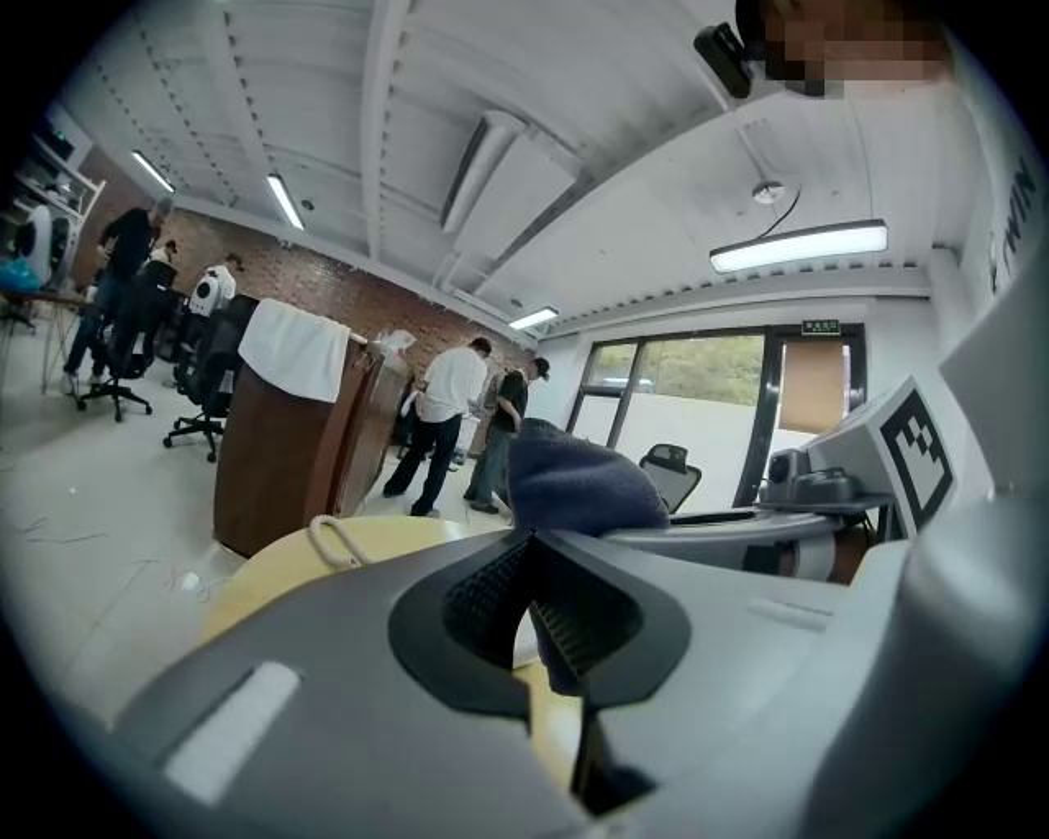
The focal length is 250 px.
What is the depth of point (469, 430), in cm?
386.7
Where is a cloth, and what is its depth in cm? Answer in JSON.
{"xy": [574, 480], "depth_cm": 11.8}
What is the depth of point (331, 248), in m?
2.892
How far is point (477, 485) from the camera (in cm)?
231.0
